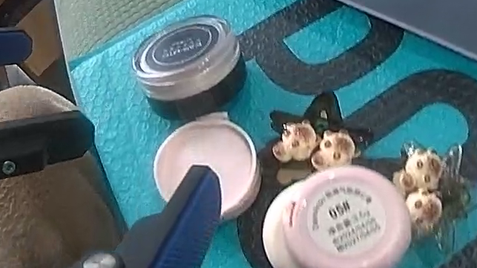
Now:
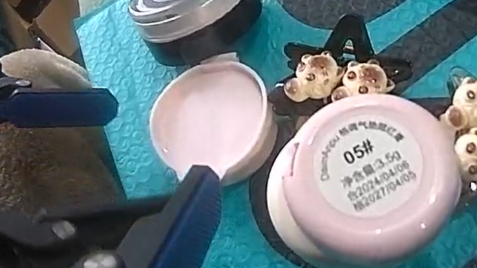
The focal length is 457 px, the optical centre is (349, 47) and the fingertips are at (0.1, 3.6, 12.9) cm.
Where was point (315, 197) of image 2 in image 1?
[308, 241]
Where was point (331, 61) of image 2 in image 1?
[311, 130]
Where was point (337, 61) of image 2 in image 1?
[315, 130]
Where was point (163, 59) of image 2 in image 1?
[160, 111]
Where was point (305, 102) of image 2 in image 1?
[289, 162]
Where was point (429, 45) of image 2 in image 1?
[386, 114]
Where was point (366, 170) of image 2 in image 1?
[345, 223]
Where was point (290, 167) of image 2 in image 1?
[289, 219]
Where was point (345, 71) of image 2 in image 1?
[322, 139]
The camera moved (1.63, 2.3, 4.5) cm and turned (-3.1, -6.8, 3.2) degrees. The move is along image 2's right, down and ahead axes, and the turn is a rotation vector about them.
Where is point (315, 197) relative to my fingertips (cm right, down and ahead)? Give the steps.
Match in image 1: (308, 241)
Lens distortion: noticeable, but triangulation still works here
With the camera's turn undone = (308, 241) rotated by (3.1, 6.8, -3.2) degrees = (373, 212)
Shift in x = 373 - 315 = 58 px
Pixels from centre = 373 - 349 = 24 px
Depth = (focal length × move right - pixels from centre × move ahead) / shift = (457 × 1.63 - 24 × 4.5) / 58 = (744.91 - 108) / 58 = 636.91 / 58 = 11.0 cm
Right of the camera ≈ -0.9 cm
Down from the camera ≈ 3.8 cm
Offset = (right, down, depth) - fingertips = (-0.9, 3.8, 11.0) - (0.1, 3.6, 12.9) = (-1.0, 0.2, -1.9) cm
Between the fingers? yes
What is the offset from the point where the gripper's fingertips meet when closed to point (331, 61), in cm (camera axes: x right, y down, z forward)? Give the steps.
Match in image 1: (311, 130)
Lens distortion: small
With the camera's turn undone = (311, 130) rotated by (3.1, 6.8, -3.2) degrees = (369, 105)
Shift in y = 105 - 61 = 44 px
Pixels from centre = 105 - 47 = 58 px
Depth = (focal length × move down - pixels from centre × move ahead) / shift = (457 × 2.3 - 58 × 4.5) / 44 = (1051.1 - 261) / 44 = 790.1 / 44 = 18.0 cm
Right of the camera = (x - centre x) × depth / focal length = (331 - 349) × 18.0 / 457 = -0.7 cm
Down from the camera = (y - centre y) × depth / focal length = (61 - 47) × 18.0 / 457 = 0.6 cm
Offset = (right, down, depth) - fingertips = (-0.7, 0.6, 18.0) - (0.1, 3.6, 12.9) = (-0.8, -3.0, 5.1) cm
Between the fingers? no
